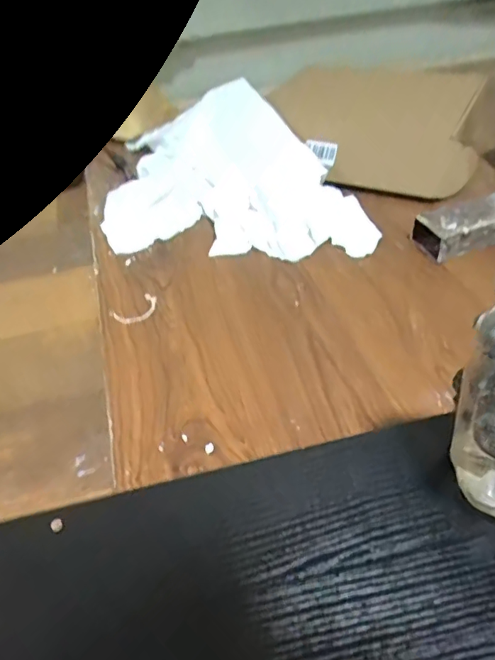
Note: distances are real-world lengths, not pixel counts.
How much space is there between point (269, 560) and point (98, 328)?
35.6cm

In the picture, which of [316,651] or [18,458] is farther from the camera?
[18,458]

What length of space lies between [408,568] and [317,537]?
0.057 metres

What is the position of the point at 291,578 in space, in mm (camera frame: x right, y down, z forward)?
(27, 153, 318)

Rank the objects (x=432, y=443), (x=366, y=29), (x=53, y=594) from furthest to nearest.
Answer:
(x=366, y=29) → (x=432, y=443) → (x=53, y=594)

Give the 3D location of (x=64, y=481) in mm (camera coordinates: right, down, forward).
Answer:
(-159, 131, 449)

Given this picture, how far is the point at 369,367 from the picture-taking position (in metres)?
0.519

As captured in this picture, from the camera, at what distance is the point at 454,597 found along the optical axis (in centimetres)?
30.3

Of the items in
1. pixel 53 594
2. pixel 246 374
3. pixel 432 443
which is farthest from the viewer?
pixel 246 374

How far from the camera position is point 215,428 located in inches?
18.60

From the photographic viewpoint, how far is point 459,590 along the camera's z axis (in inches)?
12.05

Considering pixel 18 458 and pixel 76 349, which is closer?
pixel 18 458

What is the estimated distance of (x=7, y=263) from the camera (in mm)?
707

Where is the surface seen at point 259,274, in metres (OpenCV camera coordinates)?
(0.015, -0.069, 0.646)

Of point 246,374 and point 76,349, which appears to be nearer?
point 246,374

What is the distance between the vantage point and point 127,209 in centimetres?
79.9

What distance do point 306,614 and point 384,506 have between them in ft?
0.288

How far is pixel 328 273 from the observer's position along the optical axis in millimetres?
640

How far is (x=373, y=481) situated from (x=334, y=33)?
1431mm

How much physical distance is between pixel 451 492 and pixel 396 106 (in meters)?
0.669

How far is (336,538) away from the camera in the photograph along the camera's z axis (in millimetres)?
335

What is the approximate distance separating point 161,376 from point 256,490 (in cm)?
19.9

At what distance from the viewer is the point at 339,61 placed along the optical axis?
146.8cm
